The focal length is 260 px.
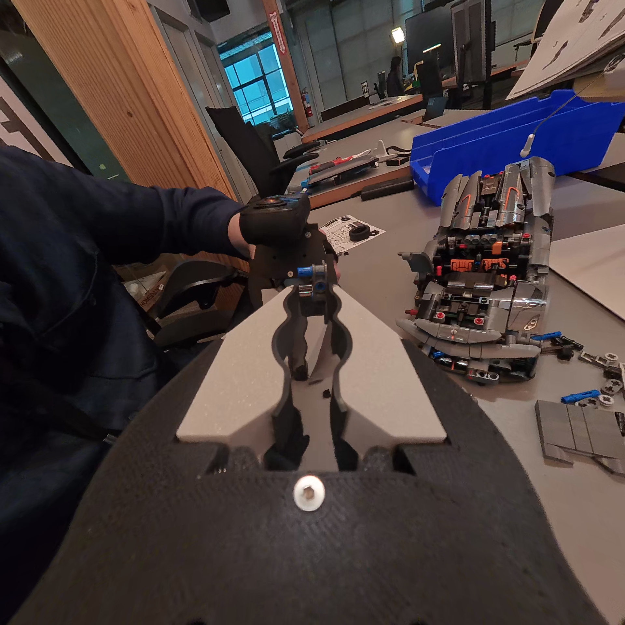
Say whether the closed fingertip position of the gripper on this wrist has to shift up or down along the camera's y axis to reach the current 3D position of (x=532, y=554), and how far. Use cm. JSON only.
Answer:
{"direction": "down", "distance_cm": 5.7}

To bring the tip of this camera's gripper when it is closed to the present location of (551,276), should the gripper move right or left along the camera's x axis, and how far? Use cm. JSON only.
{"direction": "right", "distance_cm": 27.3}

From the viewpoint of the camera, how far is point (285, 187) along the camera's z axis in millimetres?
1310

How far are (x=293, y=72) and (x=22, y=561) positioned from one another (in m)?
5.362

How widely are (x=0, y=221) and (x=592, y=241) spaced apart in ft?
2.137

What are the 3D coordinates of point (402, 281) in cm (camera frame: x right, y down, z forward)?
(13.0, -4.5, 37.7)

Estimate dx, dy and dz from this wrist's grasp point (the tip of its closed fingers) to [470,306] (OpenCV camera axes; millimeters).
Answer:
(154, 9, 103)

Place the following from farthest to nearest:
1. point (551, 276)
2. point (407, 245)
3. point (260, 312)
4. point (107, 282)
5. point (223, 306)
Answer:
point (223, 306)
point (407, 245)
point (107, 282)
point (551, 276)
point (260, 312)

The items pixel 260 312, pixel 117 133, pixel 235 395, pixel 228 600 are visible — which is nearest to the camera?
pixel 228 600

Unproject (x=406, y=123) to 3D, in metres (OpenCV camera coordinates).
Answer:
(0.473, -0.947, 1.316)

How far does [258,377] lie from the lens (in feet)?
0.259

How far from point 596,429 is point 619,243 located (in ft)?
0.847

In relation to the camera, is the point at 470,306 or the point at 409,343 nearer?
the point at 409,343

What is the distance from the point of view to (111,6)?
477 millimetres

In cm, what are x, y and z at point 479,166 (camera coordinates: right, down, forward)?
(29.9, -26.3, 47.1)

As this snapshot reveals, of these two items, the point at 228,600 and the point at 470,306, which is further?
the point at 470,306

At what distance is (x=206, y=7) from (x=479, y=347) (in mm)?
6729

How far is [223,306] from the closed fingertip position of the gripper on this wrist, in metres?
0.748

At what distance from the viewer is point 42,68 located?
2.549 metres

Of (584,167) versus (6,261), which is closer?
(6,261)

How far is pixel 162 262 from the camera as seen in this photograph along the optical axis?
112.63 inches

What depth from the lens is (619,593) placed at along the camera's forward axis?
12.9 centimetres

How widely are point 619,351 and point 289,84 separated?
17.198 feet

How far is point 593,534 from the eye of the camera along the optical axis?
0.480 ft

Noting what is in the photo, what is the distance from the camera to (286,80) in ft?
13.076

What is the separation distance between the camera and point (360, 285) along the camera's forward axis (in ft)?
1.312

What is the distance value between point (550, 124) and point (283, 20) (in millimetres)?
6350
